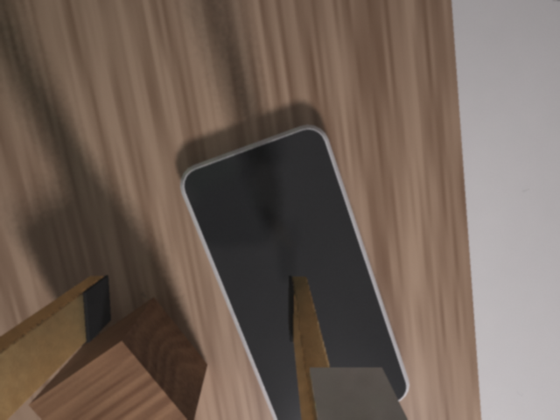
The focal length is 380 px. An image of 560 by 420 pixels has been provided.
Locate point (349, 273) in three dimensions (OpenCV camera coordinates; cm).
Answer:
(3.2, 2.9, 17.6)

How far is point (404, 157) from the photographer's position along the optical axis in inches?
7.00

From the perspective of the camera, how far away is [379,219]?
182mm

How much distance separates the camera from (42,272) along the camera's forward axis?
177 millimetres

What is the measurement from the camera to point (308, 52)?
169mm

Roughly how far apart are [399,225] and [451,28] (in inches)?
3.56

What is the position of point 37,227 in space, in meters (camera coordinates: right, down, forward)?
(-0.110, 0.008, 0.174)

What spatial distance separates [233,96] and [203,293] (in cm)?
9.2

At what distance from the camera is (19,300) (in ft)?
0.586

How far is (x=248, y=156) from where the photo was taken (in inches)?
6.53

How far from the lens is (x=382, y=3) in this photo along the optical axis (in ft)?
0.548

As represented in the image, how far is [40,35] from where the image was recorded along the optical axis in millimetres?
162

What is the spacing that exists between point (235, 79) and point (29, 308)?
0.142 m

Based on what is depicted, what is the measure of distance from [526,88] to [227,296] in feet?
0.547

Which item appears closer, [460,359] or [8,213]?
[8,213]

